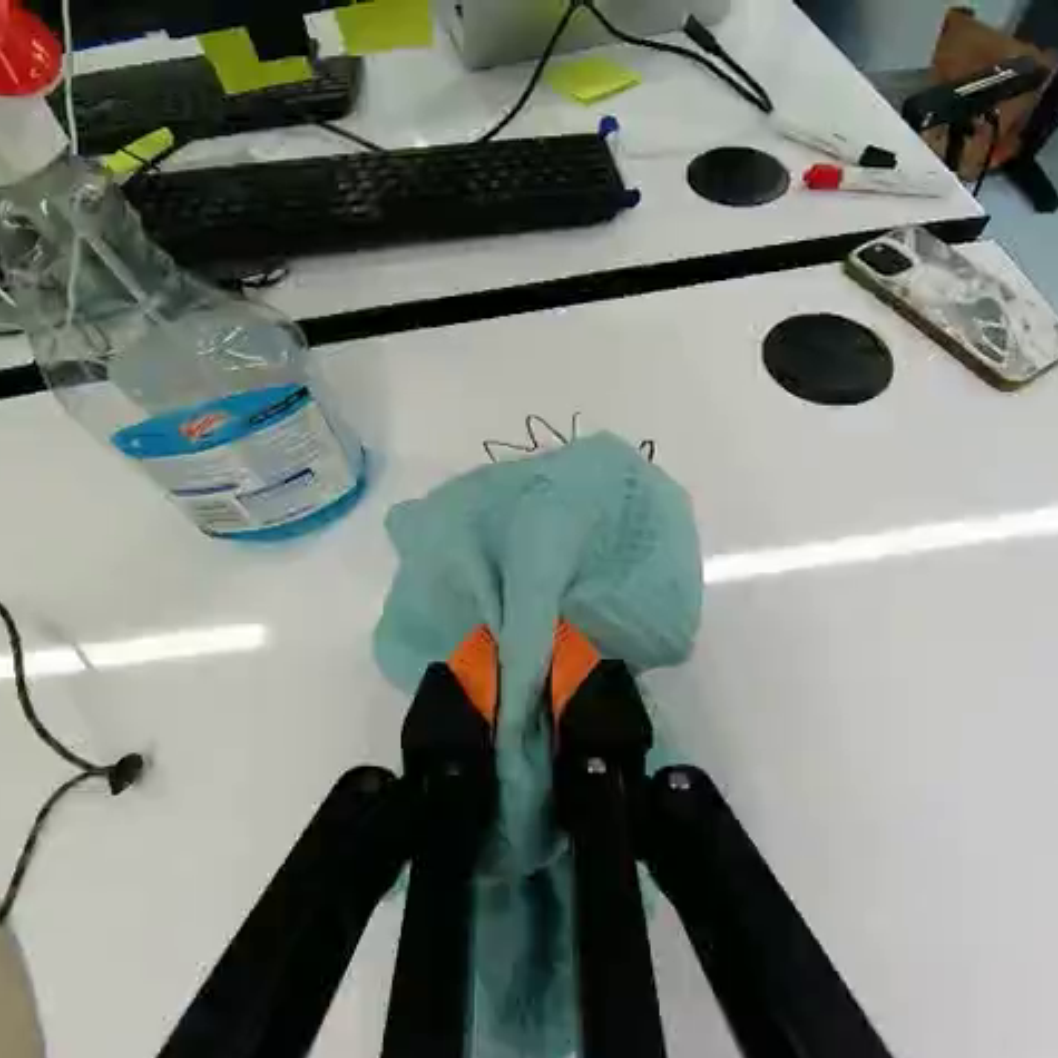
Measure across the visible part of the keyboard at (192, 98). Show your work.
True size ~ 30.8 cm
Endpoints: (76, 116), (360, 74)
Size in the image = sqrt((360 - 76)**2 + (116 - 74)**2) = 287 px
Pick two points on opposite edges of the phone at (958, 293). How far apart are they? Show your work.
True size ~ 15.9 cm
Endpoints: (884, 236), (1052, 365)
Size in the image = sqrt((1052 - 884)**2 + (365 - 236)**2) = 212 px
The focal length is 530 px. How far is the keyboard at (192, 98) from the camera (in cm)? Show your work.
Distance from the camera = focal length * true size / size in the image = 530 * 30.8 / 287 = 56.9 cm
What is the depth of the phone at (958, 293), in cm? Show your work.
Distance from the camera = focal length * true size / size in the image = 530 * 15.9 / 212 = 39.8 cm
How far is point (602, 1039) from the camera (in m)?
0.078
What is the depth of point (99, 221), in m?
0.189
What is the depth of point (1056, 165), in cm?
166.7
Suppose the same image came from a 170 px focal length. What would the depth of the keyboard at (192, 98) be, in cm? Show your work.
Distance from the camera = focal length * true size / size in the image = 170 * 30.8 / 287 = 18.2 cm
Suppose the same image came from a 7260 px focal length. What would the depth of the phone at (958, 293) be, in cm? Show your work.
Distance from the camera = focal length * true size / size in the image = 7260 * 15.9 / 212 = 544.5 cm
